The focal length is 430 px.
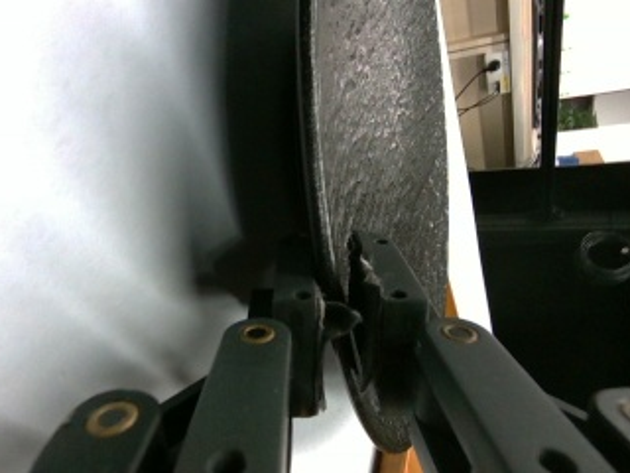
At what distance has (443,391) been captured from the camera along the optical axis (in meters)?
0.06

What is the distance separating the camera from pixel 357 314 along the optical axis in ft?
0.29

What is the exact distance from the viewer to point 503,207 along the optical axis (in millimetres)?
1329

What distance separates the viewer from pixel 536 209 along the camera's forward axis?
1.27 m

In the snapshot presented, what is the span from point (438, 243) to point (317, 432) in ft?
0.41

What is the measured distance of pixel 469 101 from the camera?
4.613ft

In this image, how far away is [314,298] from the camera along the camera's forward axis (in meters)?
0.08

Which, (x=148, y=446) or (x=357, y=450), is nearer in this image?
(x=148, y=446)

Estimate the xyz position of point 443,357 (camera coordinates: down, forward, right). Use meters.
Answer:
(0.018, 0.064, 0.019)

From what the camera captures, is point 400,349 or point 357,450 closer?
point 400,349

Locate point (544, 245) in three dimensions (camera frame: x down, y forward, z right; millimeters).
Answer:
(24, 1178, 619)

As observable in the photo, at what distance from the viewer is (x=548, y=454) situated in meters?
0.05

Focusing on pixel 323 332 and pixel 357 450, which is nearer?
pixel 323 332

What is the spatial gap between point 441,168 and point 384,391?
0.19m

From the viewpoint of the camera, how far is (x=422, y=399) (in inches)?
2.85

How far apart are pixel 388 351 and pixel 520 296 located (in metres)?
1.23

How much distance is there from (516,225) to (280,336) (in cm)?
129.2
